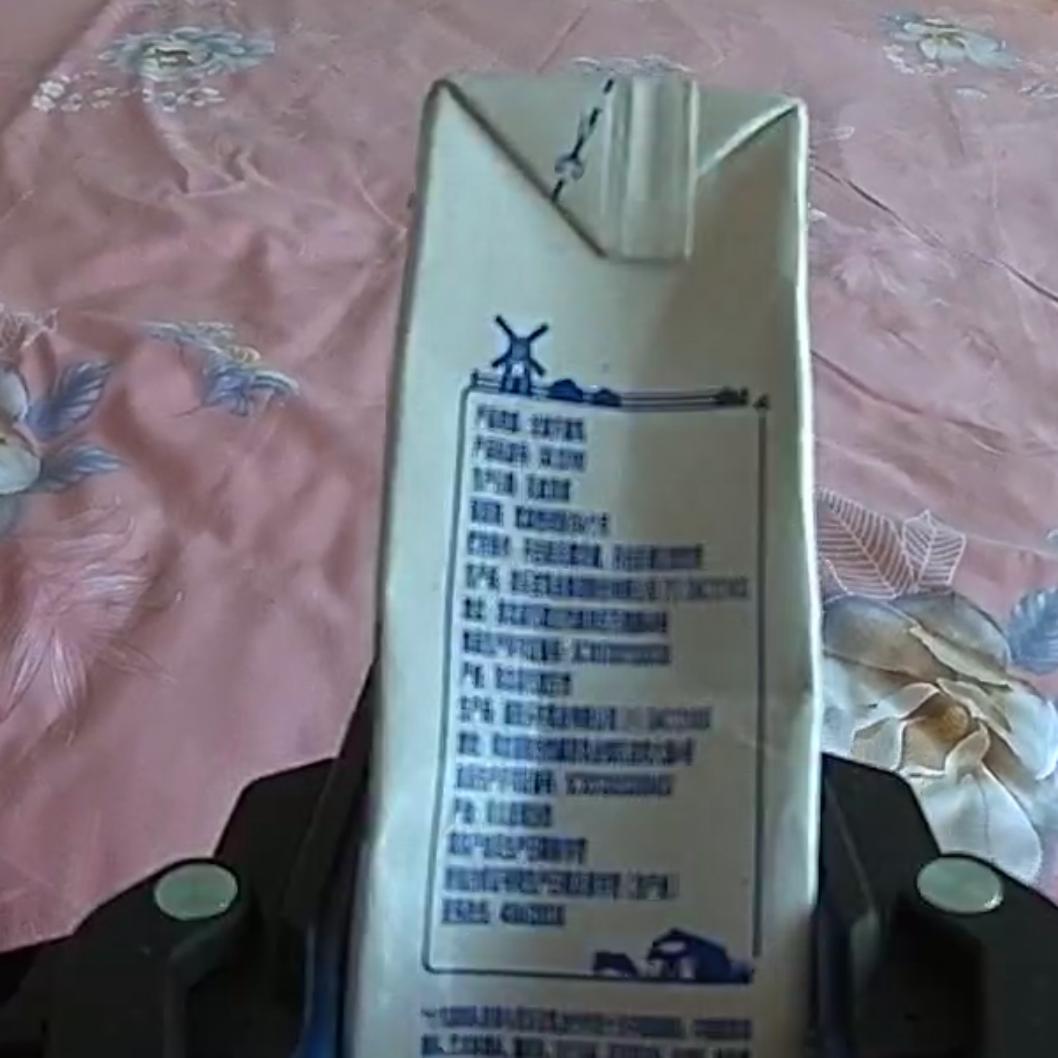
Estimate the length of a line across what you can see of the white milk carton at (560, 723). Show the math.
True size: about 3.5 cm
Endpoints: (377, 713), (815, 738)
Apparent size = sqrt((815 - 377)^2 + (738 - 713)^2) = 439 px
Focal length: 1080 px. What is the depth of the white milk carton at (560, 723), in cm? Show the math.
Distance = focal length * true size / apparent size = 1080 * 3.5 / 439 = 8.6 cm
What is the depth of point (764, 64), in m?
1.327
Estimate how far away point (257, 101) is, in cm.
105.8
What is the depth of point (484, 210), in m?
0.097
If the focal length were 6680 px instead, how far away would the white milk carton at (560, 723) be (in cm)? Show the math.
Distance = focal length * true size / apparent size = 6680 * 3.5 / 439 = 53.3 cm
